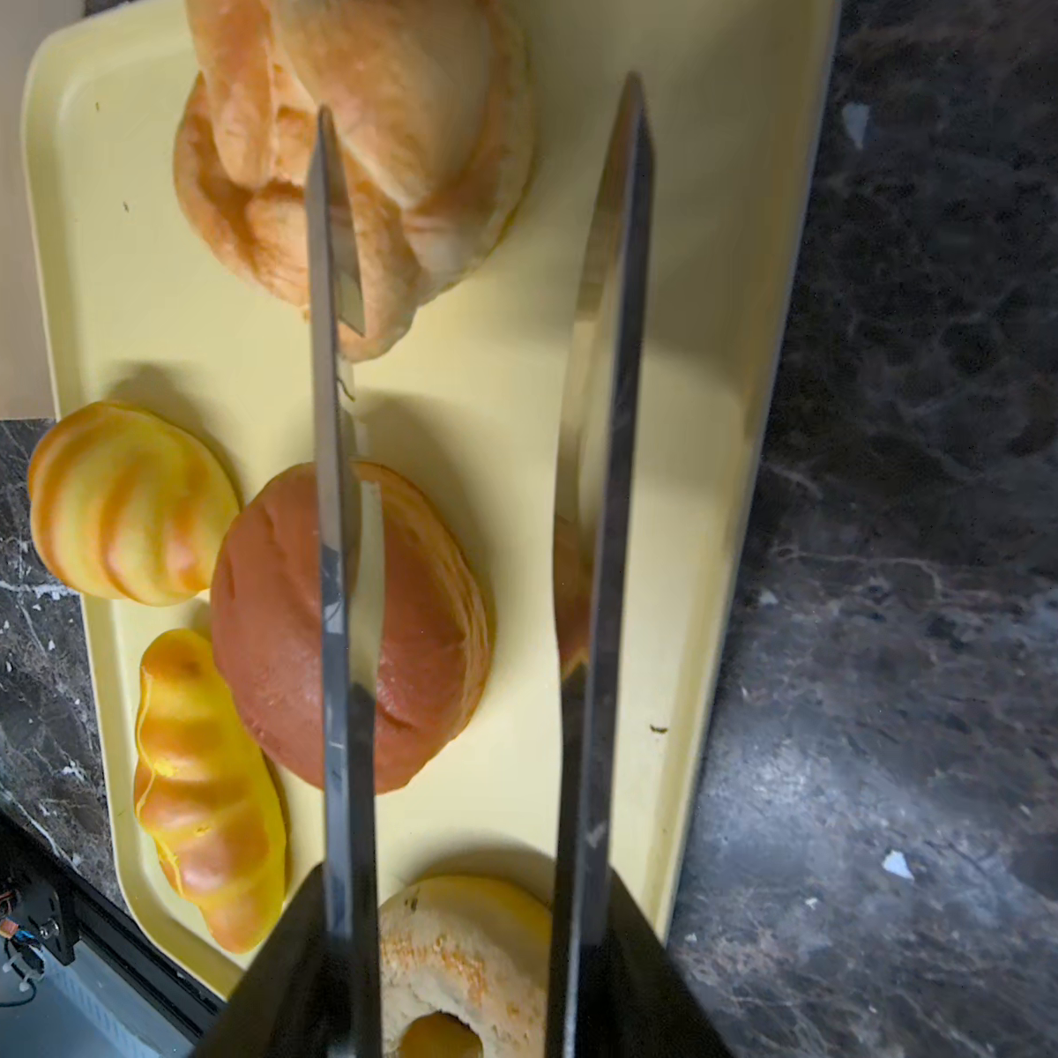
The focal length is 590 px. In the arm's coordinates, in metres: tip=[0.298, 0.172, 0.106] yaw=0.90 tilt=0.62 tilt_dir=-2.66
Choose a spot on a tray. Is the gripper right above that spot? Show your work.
Tray: at (170, 336)
Where the gripper would land: (620, 685)
Error right in the picture ≈ -0.180 m
Error up in the picture ≈ 0.091 m
Picture right, in the arm's axes = (cos(yaw), sin(yaw)) = (cos(0.90), sin(0.90)) = (0.622, 0.783)
Picture up, in the arm's axes = (-sin(yaw), cos(yaw)) = (-0.783, 0.622)
Move = error right × picture right + error up × picture up = -0.180 × (0.622, 0.783) + 0.091 × (-0.783, 0.622) = (-0.183, -0.084) m
Target = tip + move = (0.298, 0.172) + (-0.183, -0.084) = (0.115, 0.088) m
Distance to move = √((-0.183)² + (-0.084)²) = 0.201 m
Lined up (within 0.02 m)? 0.201 ≥ 0.02, so no
